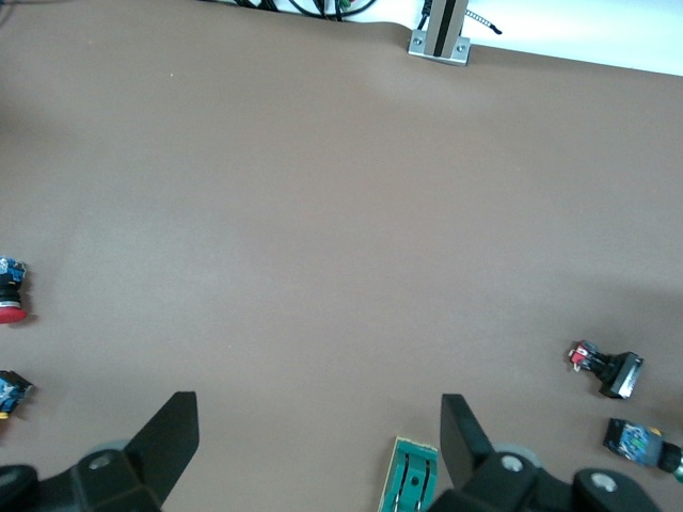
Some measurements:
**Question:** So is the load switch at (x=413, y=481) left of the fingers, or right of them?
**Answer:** That's right.

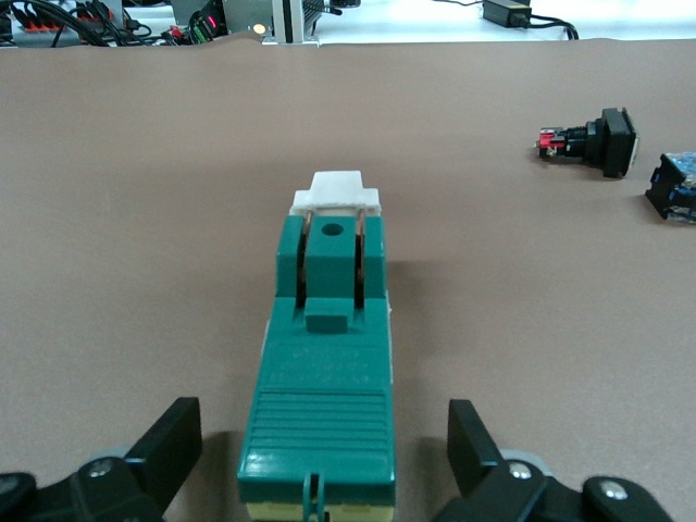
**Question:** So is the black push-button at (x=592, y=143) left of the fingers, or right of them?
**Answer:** That's right.

